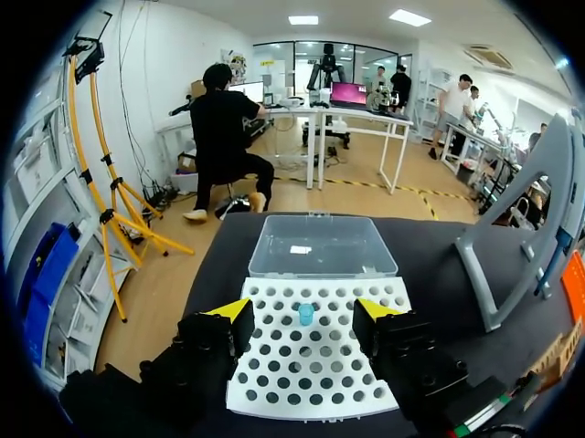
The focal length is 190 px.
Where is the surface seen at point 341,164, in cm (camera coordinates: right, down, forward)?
(46.7, -75.9, 219.3)

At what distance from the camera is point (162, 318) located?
856 mm

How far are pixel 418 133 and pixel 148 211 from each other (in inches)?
184.08

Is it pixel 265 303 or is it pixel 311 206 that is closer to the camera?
pixel 265 303

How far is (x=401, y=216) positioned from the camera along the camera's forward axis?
1.498 m

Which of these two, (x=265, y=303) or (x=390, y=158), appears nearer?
(x=265, y=303)

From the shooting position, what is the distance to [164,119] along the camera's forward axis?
1.603 m

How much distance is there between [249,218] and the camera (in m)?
0.303

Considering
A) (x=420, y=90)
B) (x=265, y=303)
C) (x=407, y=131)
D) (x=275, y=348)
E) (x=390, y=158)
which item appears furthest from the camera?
(x=420, y=90)

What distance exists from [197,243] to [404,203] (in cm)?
180.9

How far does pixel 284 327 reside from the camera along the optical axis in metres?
0.118

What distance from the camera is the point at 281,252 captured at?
224 millimetres

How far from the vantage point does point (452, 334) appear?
0.501 ft

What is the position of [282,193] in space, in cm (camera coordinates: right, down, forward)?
(-17.2, -31.1, 172.5)

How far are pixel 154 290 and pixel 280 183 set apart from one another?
145.7 centimetres

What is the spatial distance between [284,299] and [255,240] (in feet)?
0.489

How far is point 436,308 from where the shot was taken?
0.594 feet

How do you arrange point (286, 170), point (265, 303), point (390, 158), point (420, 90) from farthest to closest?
point (420, 90)
point (390, 158)
point (286, 170)
point (265, 303)

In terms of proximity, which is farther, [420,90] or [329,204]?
[420,90]

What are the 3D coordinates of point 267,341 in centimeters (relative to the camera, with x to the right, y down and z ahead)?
(-2.2, 7.3, 10.9)

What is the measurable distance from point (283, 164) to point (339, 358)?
2249 mm

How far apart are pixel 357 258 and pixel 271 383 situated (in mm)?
158

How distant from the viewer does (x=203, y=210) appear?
141.5 cm
